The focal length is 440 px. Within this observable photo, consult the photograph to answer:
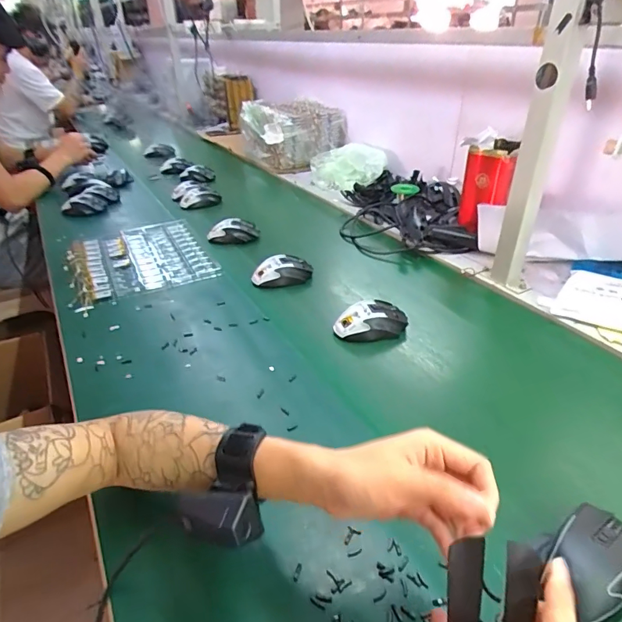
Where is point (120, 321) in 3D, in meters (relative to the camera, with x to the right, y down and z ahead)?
(-0.317, 0.018, 0.723)

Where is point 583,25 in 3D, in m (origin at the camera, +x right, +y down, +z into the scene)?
(0.363, -0.379, 0.580)

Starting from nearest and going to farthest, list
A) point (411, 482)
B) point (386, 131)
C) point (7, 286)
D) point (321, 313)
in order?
point (411, 482)
point (321, 313)
point (7, 286)
point (386, 131)

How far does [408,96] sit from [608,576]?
53.24 inches

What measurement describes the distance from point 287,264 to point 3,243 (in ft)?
3.226

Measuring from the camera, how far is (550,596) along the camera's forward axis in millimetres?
234

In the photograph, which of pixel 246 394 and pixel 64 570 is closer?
pixel 246 394

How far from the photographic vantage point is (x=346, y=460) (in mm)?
306

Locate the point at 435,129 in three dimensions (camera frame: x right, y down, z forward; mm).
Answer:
(395, -576, 1387)

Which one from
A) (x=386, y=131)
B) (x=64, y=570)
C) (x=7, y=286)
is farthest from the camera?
(x=386, y=131)

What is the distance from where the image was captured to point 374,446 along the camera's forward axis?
31.1 centimetres

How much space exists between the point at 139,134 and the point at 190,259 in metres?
1.430

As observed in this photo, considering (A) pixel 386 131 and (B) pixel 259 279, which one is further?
(A) pixel 386 131

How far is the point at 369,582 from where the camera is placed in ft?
1.221

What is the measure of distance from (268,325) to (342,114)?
1.055 metres

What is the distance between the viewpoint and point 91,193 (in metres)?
1.180

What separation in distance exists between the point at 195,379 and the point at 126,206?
795 millimetres

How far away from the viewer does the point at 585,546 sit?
369 millimetres

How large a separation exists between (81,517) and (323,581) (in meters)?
1.003

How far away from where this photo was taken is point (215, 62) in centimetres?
217.2

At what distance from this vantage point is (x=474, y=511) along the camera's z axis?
272 millimetres

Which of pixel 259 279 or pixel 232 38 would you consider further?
pixel 232 38

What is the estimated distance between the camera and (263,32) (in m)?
1.992
